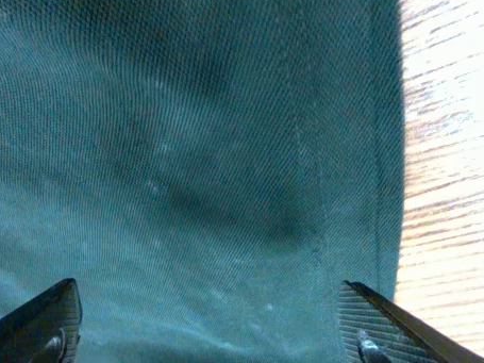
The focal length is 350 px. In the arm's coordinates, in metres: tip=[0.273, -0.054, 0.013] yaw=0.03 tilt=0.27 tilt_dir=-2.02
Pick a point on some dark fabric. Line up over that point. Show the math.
Dark fabric: pixel (140, 128)
Spot straight below the gripper: (226, 228)
Error right in the picture ≈ -0.024 m
Error up in the picture ≈ 0.038 m
Picture right, in the arm's axes = (cos(yaw), sin(yaw)) = (cos(0.03), sin(0.03)) = (1.000, 0.030)
Picture up, in the arm's axes = (-sin(yaw), cos(yaw)) = (-0.030, 1.000)
Move = error right * picture right + error up * picture up = -0.024 * (1.000, 0.030) + 0.038 * (-0.030, 1.000) = (-0.025, 0.037) m
Goal = tip + move = (0.273, -0.054) + (-0.025, 0.037) = (0.248, -0.017) m
Distance to move = sqrt((-0.025)^2 + 0.037^2) = 0.045 m
Already lined up (within 0.02 m)? 0.045 >= 0.02, so no
